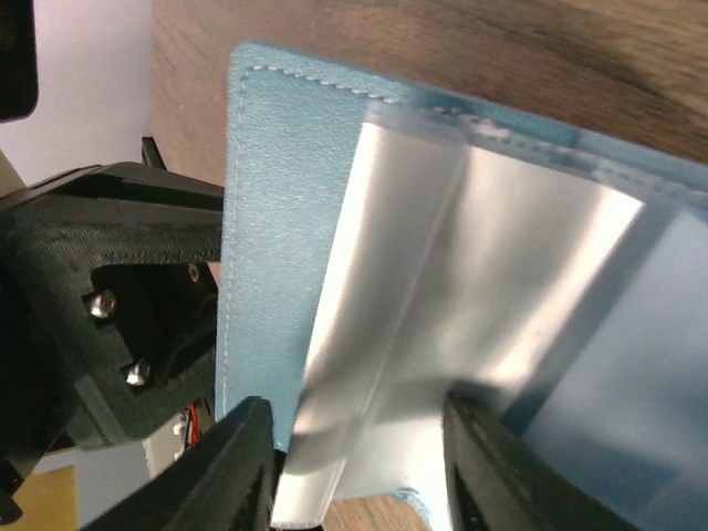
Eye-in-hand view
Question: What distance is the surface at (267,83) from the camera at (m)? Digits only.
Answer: 0.074

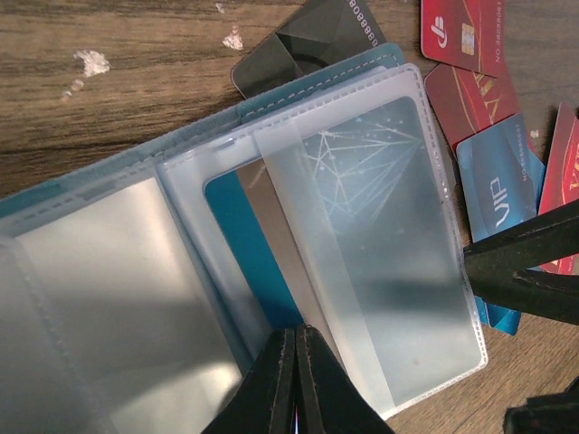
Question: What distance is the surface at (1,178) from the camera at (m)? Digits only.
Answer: 0.065

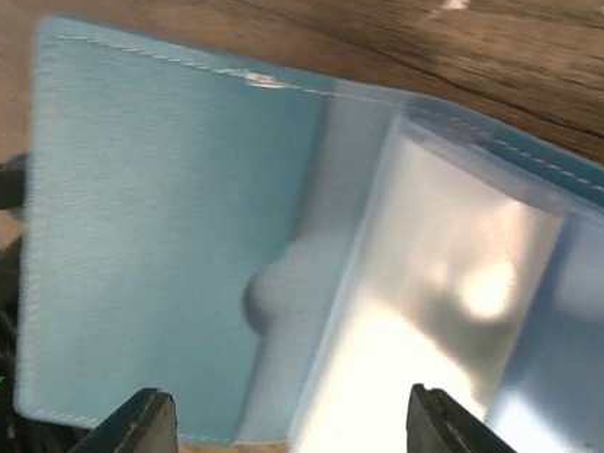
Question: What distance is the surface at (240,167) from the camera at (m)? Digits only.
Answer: 0.118

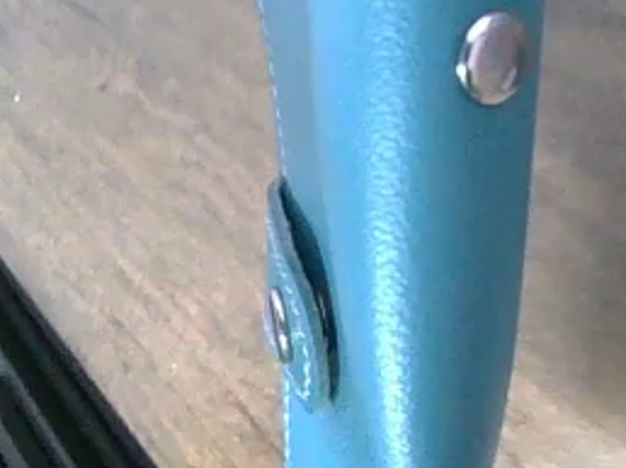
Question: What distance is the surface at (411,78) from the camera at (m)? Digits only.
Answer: 0.067

